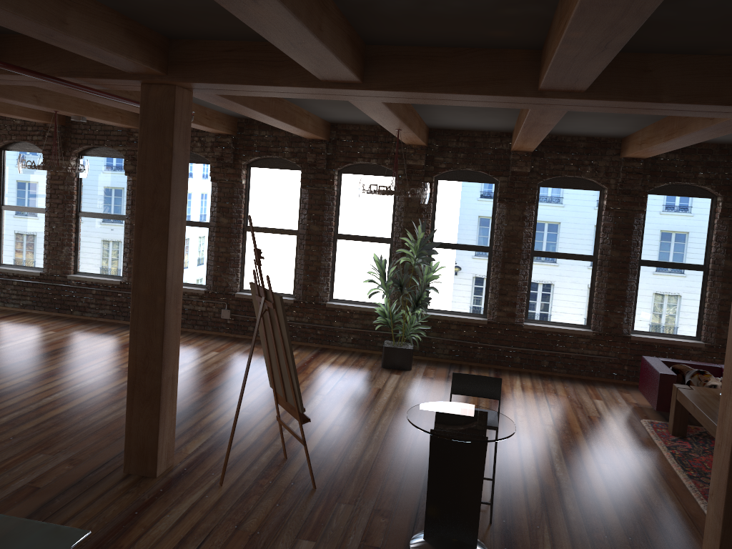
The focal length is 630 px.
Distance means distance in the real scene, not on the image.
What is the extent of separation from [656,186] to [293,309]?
216 inches

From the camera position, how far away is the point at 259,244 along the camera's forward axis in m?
9.96

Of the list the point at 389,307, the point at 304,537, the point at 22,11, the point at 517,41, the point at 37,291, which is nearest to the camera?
the point at 22,11

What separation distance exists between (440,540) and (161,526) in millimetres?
1905

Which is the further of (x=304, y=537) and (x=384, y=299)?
(x=384, y=299)

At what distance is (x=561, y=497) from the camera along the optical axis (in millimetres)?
5214

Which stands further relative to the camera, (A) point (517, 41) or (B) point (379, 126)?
(B) point (379, 126)

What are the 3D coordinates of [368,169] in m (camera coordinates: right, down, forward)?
(0.04, -1.14, 9.55)

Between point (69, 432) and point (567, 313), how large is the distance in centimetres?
658

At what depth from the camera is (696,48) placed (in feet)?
12.6

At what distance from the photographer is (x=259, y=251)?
193 inches

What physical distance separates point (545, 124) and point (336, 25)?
2.91 metres

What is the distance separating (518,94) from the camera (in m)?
4.20

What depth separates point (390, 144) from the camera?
9.26 metres

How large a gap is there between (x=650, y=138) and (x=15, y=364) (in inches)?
313

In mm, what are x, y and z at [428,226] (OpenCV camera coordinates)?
(923, -270, 9342)

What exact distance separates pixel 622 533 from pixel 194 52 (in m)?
4.75

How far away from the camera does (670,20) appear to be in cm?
333

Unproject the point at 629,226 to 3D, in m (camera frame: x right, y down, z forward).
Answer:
(3.64, -0.25, 8.75)

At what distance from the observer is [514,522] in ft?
15.6

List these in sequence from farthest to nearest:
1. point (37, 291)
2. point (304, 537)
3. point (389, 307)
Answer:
point (37, 291), point (389, 307), point (304, 537)

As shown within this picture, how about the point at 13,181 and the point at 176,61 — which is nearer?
the point at 176,61

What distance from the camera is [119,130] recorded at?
10062mm
